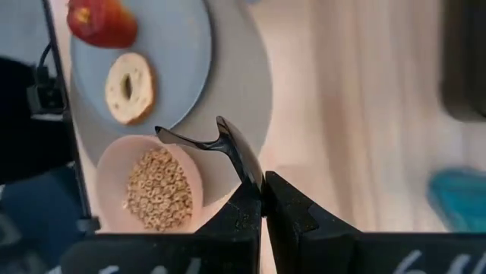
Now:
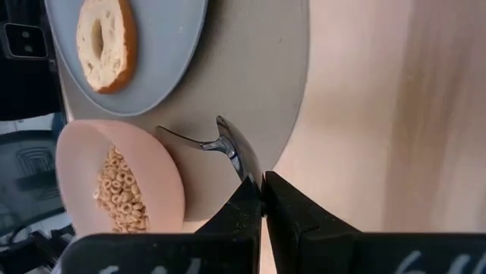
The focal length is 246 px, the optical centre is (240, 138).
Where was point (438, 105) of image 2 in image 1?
[332, 91]
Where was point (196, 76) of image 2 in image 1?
[203, 100]
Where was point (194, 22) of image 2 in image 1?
[200, 68]
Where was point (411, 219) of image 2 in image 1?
[337, 149]
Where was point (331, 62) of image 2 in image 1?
[281, 79]
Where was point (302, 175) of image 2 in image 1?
[278, 143]
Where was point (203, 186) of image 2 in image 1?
[215, 171]
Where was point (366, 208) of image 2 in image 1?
[315, 151]
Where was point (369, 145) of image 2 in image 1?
[309, 117]
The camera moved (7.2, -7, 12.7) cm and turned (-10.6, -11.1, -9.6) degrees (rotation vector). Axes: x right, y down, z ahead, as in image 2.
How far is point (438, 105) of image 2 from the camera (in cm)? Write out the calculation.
Same point in image 1: (332, 91)
Lens distortion: small
Without the rotation = (332, 91) rotated by (10.6, 11.1, 9.6) degrees = (410, 57)
Parallax in y = 57 - 105 = -48 px
Pixels from centre = 57 - 138 = -81 px
Depth = (focal length × move down - pixels from centre × move ahead) / parallax = (246 × (-7) - (-81) × 12.7) / (-48) = (-1722 - (-1028.7)) / (-48) = -693.3 / (-48) = 14.4 cm
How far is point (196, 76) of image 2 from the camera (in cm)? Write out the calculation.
Same point in image 1: (203, 100)
Lens distortion: small
Without the rotation = (203, 100) rotated by (10.6, 11.1, 9.6) degrees = (261, 50)
Parallax in x = 261 - 196 = 65 px
Pixels from centre = 261 - 240 = 21 px
Depth = (focal length × move right - pixels from centre × move ahead) / parallax = (246 × 7.2 - 21 × 12.7) / 65 = (1771.2 - 266.7) / 65 = 1504.5 / 65 = 23.1 cm
